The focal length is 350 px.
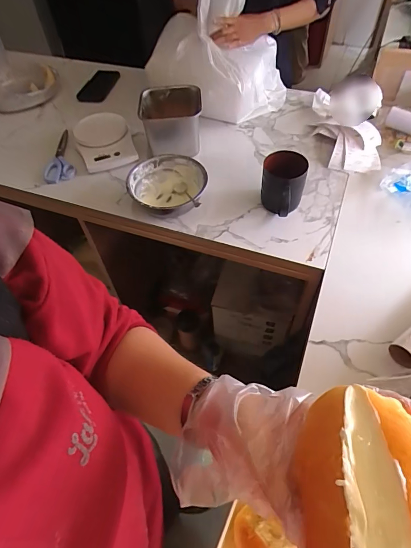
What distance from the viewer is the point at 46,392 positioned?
0.21 m

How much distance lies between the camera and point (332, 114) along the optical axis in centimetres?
83.2

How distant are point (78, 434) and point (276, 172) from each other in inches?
22.38

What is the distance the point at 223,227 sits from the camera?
0.68 m

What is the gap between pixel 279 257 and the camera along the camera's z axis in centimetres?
63.7

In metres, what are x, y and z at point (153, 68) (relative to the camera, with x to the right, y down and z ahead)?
(-0.144, -0.567, 0.956)

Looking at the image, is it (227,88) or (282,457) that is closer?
(282,457)

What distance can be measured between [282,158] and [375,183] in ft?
0.70

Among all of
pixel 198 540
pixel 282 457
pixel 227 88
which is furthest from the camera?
pixel 198 540

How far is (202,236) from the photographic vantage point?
26.35 inches

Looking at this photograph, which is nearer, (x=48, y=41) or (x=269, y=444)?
(x=269, y=444)

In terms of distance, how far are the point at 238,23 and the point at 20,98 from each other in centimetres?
59.3

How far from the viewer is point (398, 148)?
77.4 cm

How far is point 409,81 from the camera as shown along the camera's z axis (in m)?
0.82

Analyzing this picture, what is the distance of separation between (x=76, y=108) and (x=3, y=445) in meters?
0.97

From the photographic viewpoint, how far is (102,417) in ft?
0.88

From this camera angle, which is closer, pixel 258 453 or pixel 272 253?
pixel 258 453

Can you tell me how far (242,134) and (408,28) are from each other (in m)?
0.72

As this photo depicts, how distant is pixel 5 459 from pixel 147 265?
109.6cm

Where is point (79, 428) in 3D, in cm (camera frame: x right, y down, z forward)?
(-8.1, 10.0, 22.4)

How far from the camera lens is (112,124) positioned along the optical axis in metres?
0.86

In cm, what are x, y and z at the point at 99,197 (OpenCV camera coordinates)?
(-22.9, -16.6, 75.1)

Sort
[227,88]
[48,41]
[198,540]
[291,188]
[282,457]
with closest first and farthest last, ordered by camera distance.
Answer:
[282,457], [291,188], [227,88], [198,540], [48,41]
